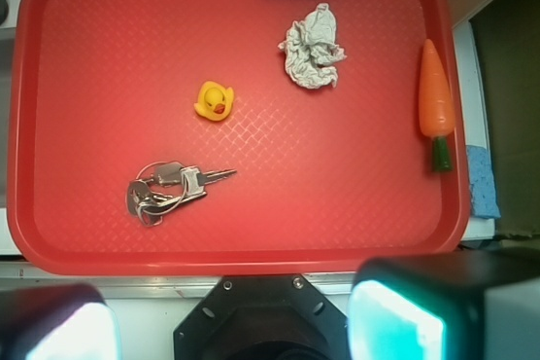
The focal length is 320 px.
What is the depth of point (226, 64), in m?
0.300
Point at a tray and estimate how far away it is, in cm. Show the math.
Location: (88, 245)
Endpoints: (11, 114), (460, 114)
Apparent span = 460 − 11 = 449 px
Real span ≈ 41.6 cm
Distance from the camera = focal length × real span / apparent span = 320 × 41.6 / 449 = 29.6 cm
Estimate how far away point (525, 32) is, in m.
0.251
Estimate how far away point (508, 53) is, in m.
0.275
